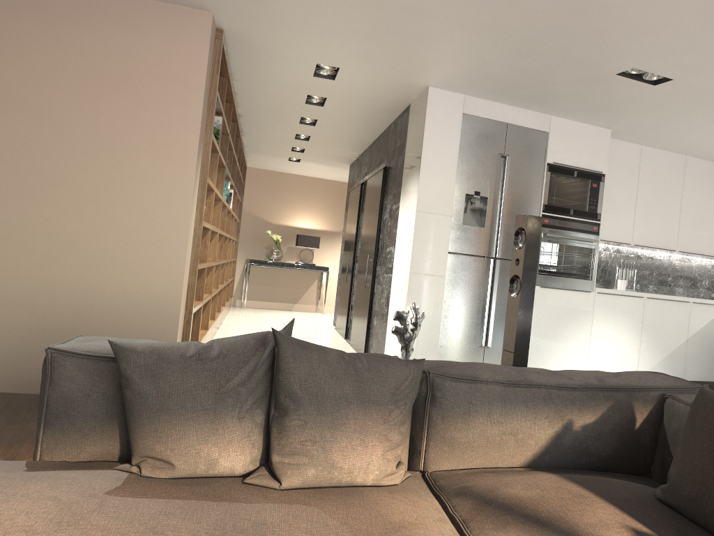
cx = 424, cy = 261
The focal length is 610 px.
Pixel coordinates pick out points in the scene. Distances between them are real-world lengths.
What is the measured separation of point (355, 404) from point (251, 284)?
9852 millimetres

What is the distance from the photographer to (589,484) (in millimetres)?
1713

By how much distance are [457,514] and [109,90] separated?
3472 mm

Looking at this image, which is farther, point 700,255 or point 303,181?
point 303,181

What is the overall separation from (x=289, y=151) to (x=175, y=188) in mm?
5165

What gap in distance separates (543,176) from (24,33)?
3985 millimetres

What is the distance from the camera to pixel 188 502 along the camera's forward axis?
4.42ft

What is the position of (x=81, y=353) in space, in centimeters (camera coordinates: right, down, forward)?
(-94, 25, 168)

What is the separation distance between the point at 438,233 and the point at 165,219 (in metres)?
2.14

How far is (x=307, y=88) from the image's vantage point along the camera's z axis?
5.49 meters

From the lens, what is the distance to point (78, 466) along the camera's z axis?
1.55m

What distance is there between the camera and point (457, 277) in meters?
5.20

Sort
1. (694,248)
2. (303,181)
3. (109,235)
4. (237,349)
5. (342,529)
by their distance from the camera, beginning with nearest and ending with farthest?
(342,529) → (237,349) → (109,235) → (694,248) → (303,181)

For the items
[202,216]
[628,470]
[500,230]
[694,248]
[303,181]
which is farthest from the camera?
[303,181]

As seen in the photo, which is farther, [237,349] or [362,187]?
[362,187]

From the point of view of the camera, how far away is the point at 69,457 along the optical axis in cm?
164

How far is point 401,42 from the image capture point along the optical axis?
4.12 metres

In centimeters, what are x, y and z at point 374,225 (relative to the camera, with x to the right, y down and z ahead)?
(-54, -40, 662)

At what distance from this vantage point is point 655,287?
6.84m

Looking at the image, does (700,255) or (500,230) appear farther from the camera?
(700,255)

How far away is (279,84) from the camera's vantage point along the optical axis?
5466 millimetres

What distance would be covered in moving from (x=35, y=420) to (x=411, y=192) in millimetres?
3147

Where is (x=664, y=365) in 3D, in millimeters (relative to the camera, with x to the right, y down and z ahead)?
(2411, 1037, 6155)
